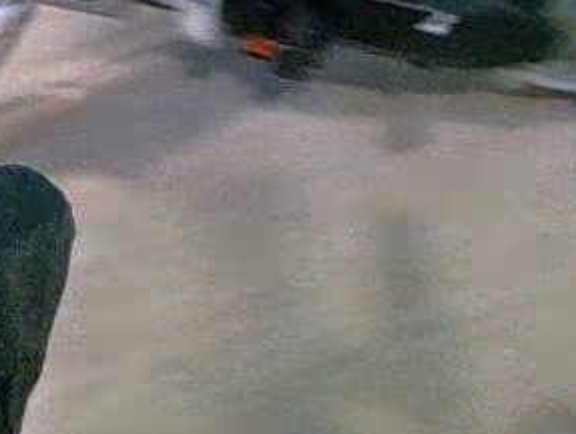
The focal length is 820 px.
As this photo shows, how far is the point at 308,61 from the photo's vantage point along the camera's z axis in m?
0.26

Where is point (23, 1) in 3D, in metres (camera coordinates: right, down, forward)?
(-0.084, -0.068, 0.250)

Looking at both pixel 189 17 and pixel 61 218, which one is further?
pixel 189 17

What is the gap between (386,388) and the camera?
0.21 meters

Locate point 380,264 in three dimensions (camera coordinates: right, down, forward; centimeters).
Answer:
(2.7, 1.3, 24.5)

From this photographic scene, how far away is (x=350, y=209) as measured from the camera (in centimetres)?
26.2

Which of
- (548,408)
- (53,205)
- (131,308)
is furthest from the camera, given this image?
(131,308)

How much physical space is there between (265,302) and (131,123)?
0.11 meters

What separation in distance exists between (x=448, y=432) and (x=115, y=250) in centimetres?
11.9

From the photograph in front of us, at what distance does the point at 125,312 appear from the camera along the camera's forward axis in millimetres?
245

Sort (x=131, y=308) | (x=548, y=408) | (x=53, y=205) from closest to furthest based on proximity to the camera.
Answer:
(x=53, y=205), (x=548, y=408), (x=131, y=308)

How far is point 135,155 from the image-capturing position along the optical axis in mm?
298

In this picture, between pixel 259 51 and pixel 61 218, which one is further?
pixel 259 51

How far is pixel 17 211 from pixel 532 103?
0.23 meters

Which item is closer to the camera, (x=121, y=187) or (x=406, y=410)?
(x=406, y=410)

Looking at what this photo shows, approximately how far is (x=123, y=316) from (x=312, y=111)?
0.11 m

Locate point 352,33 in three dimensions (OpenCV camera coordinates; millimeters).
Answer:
(20, -57, 250)

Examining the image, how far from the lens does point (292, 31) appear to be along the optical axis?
0.25 meters

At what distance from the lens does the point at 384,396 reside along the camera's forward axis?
0.698 ft

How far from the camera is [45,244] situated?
0.09 meters

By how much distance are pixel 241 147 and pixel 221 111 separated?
2.5 centimetres

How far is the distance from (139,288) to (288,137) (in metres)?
0.08

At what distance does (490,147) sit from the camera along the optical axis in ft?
0.90
